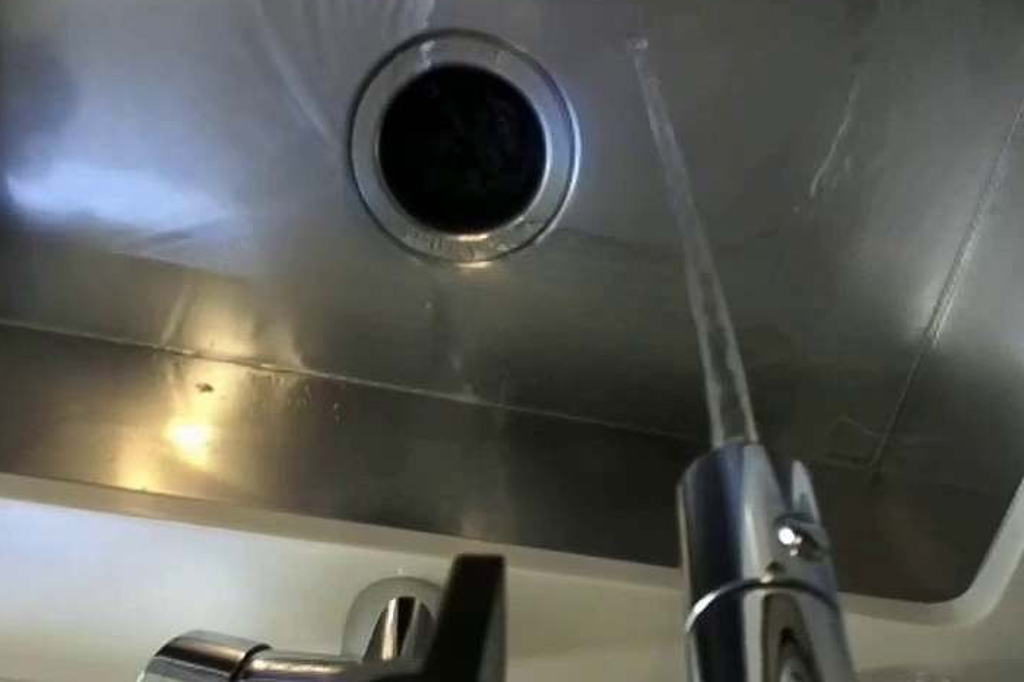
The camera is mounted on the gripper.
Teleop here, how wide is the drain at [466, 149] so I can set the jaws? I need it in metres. 0.115 m
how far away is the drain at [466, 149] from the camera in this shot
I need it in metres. 0.563 m
